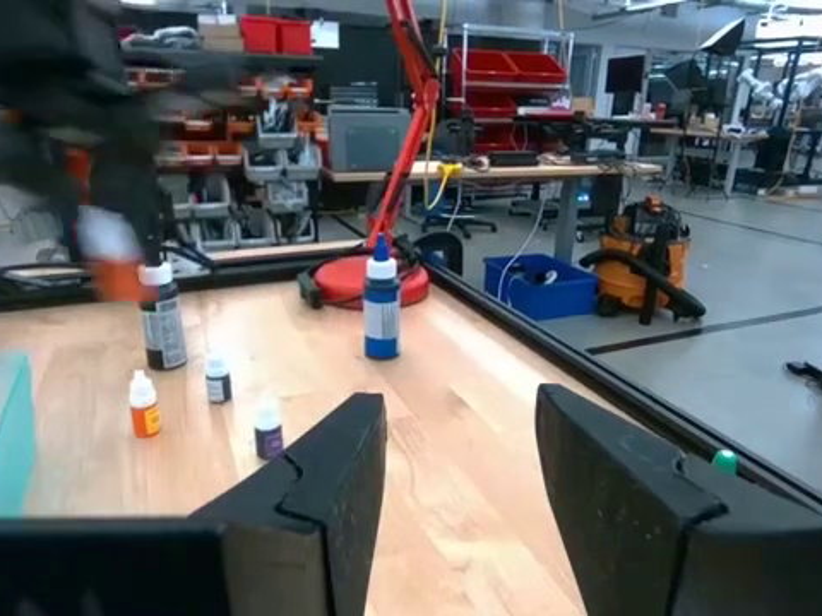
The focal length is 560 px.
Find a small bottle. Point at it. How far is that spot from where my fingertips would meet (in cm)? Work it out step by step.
Where the fingertips would meet: pixel (462, 404), depth ≈ 10.9 cm
Small bottle: pixel (141, 390), depth ≈ 40.1 cm
Forward = object depth - fingertip depth = 40.1 - 10.9 = 29.2 cm
Right of the fingertips ≈ -20.5 cm
Down from the fingertips ≈ 4.0 cm
Distance = √(forward² + right² + down²) = √(29.2² + (-20.5)² + 4.0²) = 35.9 cm
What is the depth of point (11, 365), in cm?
38.0
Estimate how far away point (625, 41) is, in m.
4.782
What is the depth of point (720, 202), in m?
5.253
